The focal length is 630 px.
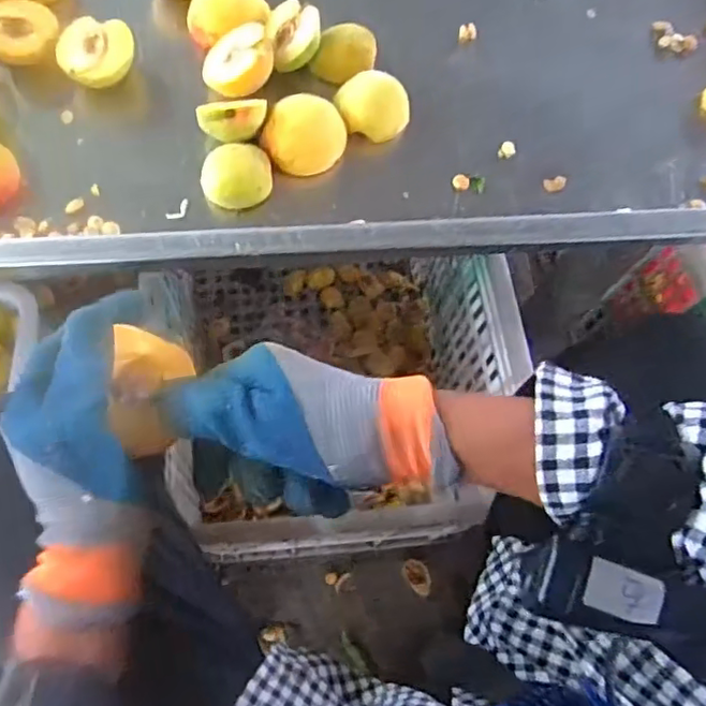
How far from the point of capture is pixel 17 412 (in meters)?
0.289

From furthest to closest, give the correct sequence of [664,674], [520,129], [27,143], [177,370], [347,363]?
[347,363] → [520,129] → [27,143] → [664,674] → [177,370]

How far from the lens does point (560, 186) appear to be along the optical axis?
52.0 centimetres

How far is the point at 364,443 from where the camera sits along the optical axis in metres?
0.281

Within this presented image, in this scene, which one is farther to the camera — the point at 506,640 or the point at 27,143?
the point at 27,143

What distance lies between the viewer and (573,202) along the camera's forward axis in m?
0.520

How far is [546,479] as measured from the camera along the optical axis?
0.935 feet

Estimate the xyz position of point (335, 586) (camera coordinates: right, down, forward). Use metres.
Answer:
(-0.028, 0.283, 0.754)

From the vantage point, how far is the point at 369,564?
78.2 cm

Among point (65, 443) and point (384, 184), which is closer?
point (65, 443)

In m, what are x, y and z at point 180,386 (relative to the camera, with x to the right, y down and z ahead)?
(-0.087, 0.017, 0.301)

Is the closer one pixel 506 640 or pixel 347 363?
pixel 506 640

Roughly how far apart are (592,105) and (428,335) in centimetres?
40.6

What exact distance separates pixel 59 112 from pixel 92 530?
0.381 metres

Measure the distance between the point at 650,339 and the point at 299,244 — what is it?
0.992 feet

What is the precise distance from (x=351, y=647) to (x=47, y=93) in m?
0.675

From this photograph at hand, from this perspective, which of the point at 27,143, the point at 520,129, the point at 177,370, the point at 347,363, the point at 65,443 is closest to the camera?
the point at 65,443

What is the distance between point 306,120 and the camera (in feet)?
1.581

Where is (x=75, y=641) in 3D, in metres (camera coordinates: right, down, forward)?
(-0.125, 0.129, 0.262)

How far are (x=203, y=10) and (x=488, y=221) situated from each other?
296 millimetres

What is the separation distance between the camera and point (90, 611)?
26.8 cm

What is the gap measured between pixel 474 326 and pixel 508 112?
220 millimetres

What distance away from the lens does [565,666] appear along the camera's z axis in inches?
15.36
